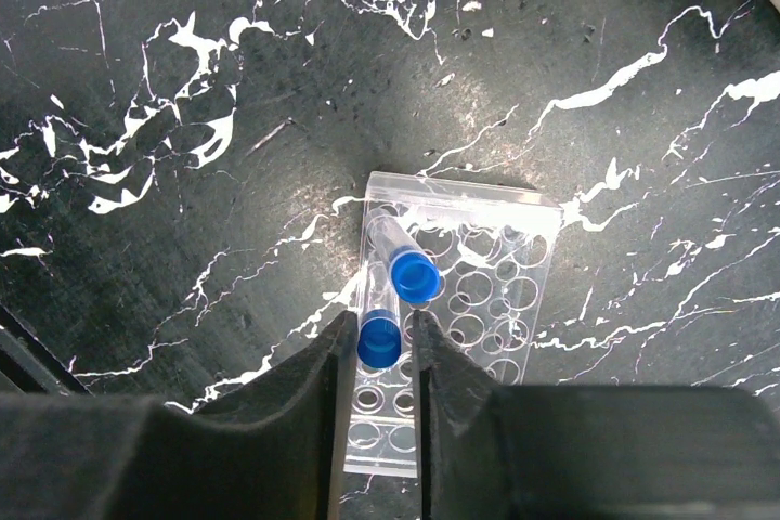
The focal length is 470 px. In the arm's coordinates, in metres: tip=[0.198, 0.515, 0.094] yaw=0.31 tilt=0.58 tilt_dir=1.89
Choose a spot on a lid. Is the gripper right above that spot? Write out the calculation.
Lid: pixel (378, 335)
Where the gripper would land: (382, 320)
Offset right in the image ≈ 0.000 m
Offset up in the image ≈ 0.000 m
Image right, in the arm's axes = (cos(yaw), sin(yaw)) = (cos(0.31), sin(0.31)) = (0.952, 0.305)
Image up, in the arm's axes = (-sin(yaw), cos(yaw)) = (-0.305, 0.952)
Move = offset right · image right + offset up · image up = 0.000 · (0.952, 0.305) + 0.000 · (-0.305, 0.952) = (0.000, 0.000) m
New position = tip + move = (0.198, 0.515) + (0.000, 0.000) = (0.198, 0.515) m
Length of the move = √(0.000² + 0.000²) = 0.000 m
Lined up (within 0.02 m)? 0.000 < 0.02, so yes
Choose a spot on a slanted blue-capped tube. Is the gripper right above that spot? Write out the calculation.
Slanted blue-capped tube: pixel (411, 268)
Where the gripper would land: (382, 320)
Offset right in the image ≈ 0.010 m
Offset up in the image ≈ 0.020 m
Image right, in the arm's axes = (cos(yaw), sin(yaw)) = (cos(0.31), sin(0.31)) = (0.952, 0.305)
Image up, in the arm's axes = (-sin(yaw), cos(yaw)) = (-0.305, 0.952)
Move = offset right · image right + offset up · image up = 0.010 · (0.952, 0.305) + 0.020 · (-0.305, 0.952) = (0.003, 0.022) m
New position = tip + move = (0.198, 0.515) + (0.003, 0.022) = (0.201, 0.537) m
Length of the move = √(0.003² + 0.022²) = 0.022 m
Lined up (within 0.02 m)? 0.022 ≥ 0.02, so no
